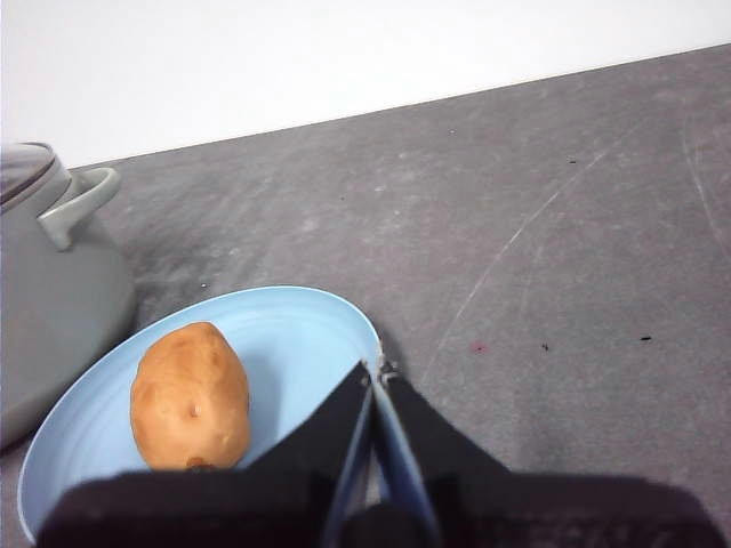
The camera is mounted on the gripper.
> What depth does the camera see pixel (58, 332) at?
31.5 cm
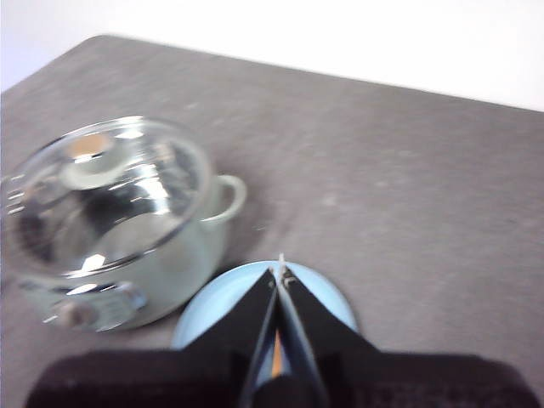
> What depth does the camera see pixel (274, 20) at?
79.6 cm
